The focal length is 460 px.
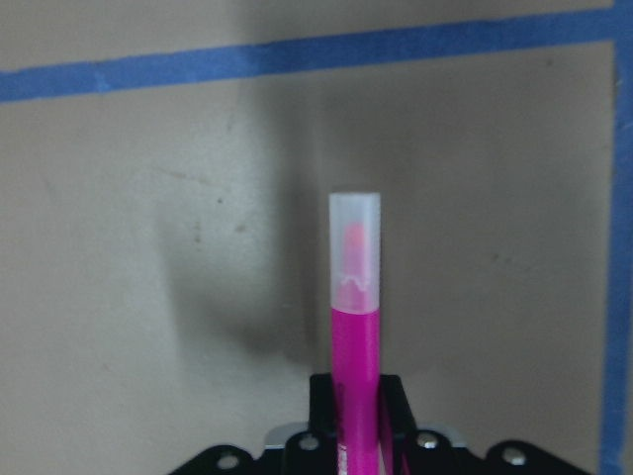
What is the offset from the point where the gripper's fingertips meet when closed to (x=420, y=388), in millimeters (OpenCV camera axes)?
(26, -1, 12)

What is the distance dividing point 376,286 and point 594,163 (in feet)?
0.299

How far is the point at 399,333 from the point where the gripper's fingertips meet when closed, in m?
0.029

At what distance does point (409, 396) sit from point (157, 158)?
12.5cm

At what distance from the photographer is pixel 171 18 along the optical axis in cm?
14.6

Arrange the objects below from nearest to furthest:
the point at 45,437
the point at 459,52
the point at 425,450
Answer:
the point at 425,450
the point at 459,52
the point at 45,437

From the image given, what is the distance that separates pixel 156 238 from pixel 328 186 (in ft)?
0.204

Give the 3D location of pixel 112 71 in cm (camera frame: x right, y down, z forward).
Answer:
(-6.7, -5.4, 14.9)

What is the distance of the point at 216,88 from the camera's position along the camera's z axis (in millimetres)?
151

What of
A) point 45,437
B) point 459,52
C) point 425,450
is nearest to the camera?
point 425,450

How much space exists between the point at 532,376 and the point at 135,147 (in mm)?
165

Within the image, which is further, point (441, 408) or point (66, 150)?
point (441, 408)

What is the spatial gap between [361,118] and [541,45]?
64 mm

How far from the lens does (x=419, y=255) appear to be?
0.535 feet

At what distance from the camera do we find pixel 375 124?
0.506 ft

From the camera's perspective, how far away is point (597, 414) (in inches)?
6.98

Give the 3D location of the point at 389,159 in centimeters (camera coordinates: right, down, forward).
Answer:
(2.4, -2.7, 15.7)

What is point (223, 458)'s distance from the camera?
0.106m

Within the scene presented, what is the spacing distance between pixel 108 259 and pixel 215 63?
0.076 meters

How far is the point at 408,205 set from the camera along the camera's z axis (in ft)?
0.524

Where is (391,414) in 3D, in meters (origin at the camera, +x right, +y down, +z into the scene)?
(0.020, 0.048, 0.126)

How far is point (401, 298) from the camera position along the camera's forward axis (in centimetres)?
16.6

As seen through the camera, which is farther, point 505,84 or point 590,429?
point 590,429

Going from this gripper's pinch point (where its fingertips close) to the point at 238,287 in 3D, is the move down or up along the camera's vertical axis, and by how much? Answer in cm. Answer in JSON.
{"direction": "up", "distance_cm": 4.0}

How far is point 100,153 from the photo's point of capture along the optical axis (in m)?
0.153

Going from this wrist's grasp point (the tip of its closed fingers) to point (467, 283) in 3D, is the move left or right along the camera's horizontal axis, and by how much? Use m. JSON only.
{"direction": "right", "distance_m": 0.041}
